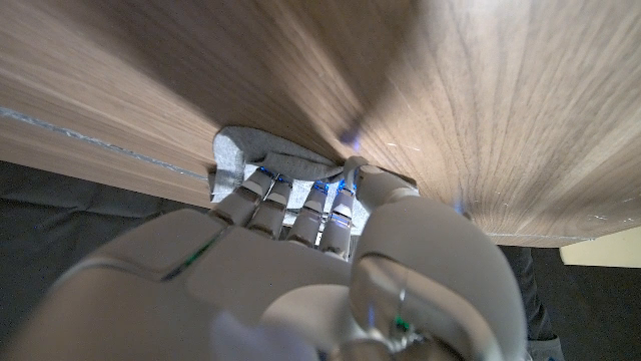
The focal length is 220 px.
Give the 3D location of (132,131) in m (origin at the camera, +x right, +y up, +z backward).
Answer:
(-0.148, 0.040, -0.179)

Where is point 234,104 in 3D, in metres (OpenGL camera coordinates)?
(-0.047, 0.043, -0.128)

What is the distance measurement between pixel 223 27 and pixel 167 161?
20.4 centimetres

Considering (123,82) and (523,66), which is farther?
(123,82)

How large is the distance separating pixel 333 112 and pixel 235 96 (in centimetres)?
5.4

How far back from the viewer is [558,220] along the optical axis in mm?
298

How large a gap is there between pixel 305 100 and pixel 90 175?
1.392 ft

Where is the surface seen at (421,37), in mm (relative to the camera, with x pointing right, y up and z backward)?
(37, 49, -79)

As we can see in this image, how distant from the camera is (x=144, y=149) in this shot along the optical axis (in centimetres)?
21.3

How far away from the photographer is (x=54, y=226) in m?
0.35

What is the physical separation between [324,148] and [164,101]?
102mm

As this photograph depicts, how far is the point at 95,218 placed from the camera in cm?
39.3

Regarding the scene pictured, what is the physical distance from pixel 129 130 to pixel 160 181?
0.18 metres

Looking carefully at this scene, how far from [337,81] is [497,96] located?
0.07 meters

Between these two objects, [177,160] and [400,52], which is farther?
[177,160]

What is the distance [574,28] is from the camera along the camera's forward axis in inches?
2.77

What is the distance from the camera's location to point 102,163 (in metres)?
0.28

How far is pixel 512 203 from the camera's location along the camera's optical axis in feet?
0.81

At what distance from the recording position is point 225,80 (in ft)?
0.36

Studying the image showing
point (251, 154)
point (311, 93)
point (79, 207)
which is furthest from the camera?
point (79, 207)

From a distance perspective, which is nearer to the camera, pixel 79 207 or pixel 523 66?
pixel 523 66

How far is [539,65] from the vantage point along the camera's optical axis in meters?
0.08

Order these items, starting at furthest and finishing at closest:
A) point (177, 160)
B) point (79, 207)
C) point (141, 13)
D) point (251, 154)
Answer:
1. point (79, 207)
2. point (177, 160)
3. point (251, 154)
4. point (141, 13)
